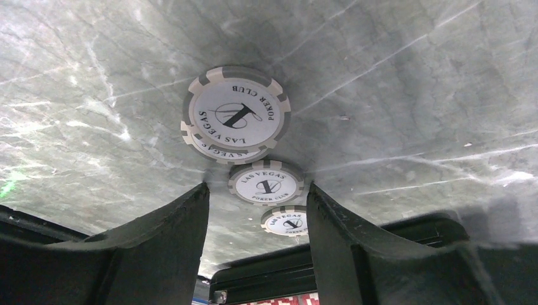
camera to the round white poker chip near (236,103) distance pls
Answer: Roughly 9.7 cm.
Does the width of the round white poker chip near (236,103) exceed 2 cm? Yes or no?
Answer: Yes.
